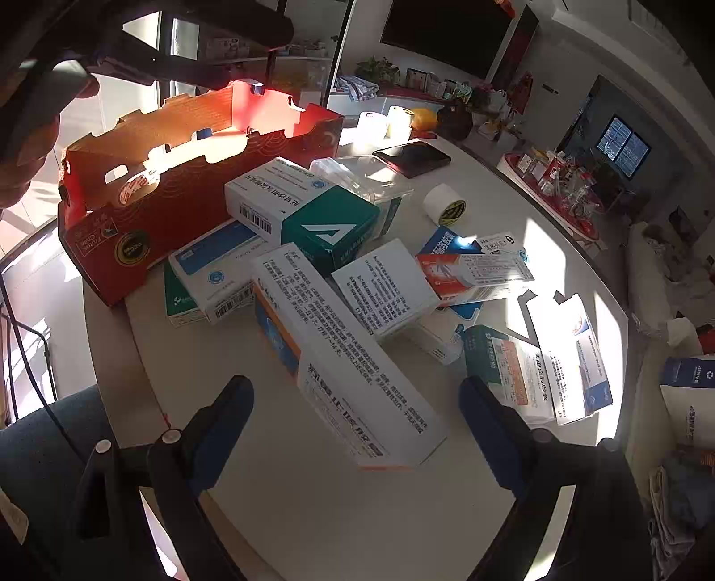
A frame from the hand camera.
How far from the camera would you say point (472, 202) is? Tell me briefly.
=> Relative to the camera, point (472, 202) sits at a depth of 15.3 inches.
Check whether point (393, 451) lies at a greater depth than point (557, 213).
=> No
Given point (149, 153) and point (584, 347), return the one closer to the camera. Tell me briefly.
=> Measured from the camera, the closer of point (149, 153) and point (584, 347) is point (584, 347).
